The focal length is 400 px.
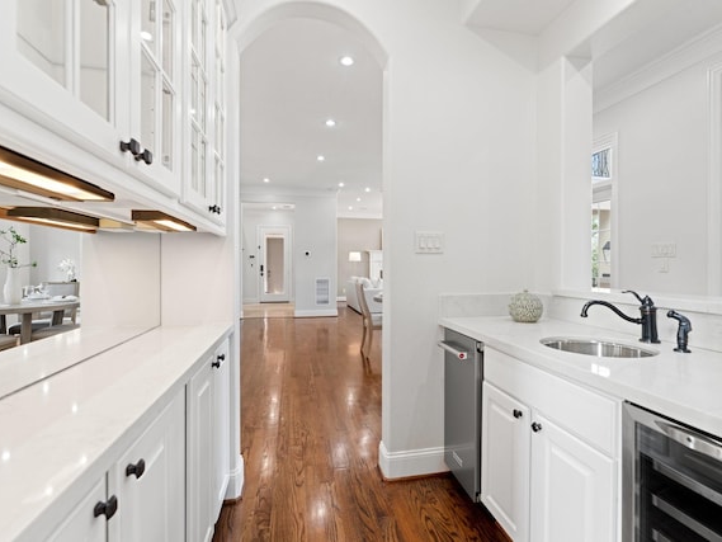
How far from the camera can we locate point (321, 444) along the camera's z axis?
8.39 feet

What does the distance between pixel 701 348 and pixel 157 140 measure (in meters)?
1.90

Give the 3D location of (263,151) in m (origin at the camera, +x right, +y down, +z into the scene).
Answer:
(-1.44, -1.77, 5.94)

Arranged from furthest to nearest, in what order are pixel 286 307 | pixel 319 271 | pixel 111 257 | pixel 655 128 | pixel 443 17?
pixel 286 307, pixel 319 271, pixel 655 128, pixel 443 17, pixel 111 257

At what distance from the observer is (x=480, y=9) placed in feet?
6.88

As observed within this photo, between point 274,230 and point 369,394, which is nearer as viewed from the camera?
point 369,394

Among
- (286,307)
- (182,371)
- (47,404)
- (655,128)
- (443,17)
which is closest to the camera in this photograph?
(47,404)

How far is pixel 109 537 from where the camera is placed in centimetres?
72

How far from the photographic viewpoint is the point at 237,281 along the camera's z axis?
2113 mm

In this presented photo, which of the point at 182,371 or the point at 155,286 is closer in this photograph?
the point at 182,371

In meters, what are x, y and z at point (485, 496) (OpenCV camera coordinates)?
(0.55, 0.99, 1.71)

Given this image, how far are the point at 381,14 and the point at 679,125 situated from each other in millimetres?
2416

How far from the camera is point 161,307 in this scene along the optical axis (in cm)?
197

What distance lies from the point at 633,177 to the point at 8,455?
406cm

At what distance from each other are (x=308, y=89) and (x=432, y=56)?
6.51ft

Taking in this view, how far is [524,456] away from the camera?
4.68 ft

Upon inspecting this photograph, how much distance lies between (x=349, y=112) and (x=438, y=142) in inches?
99.2

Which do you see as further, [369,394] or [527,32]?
[369,394]

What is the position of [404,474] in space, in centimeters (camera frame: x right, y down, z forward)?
(24, 110, 214)

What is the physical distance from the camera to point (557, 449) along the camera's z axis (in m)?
1.25

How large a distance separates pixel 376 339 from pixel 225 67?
15.0ft

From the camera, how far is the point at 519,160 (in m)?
2.29

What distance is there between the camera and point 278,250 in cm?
1173
